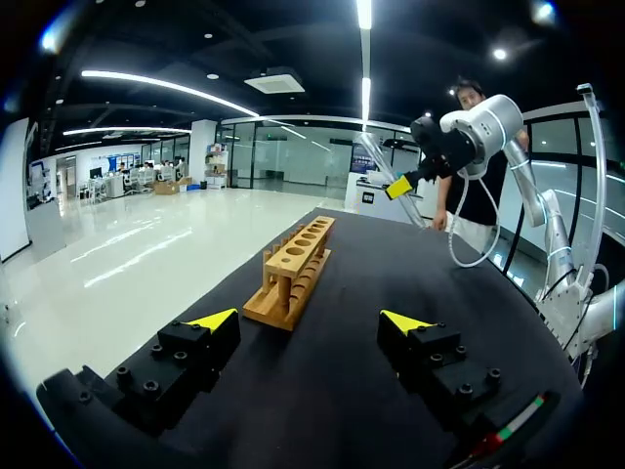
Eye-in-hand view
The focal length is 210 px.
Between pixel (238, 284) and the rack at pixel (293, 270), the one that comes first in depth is the rack at pixel (293, 270).
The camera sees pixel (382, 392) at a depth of 153 millimetres.
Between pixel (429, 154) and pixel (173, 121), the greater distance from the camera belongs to pixel (173, 121).
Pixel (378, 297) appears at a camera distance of 321 millimetres.
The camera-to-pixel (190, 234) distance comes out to 2672 millimetres.
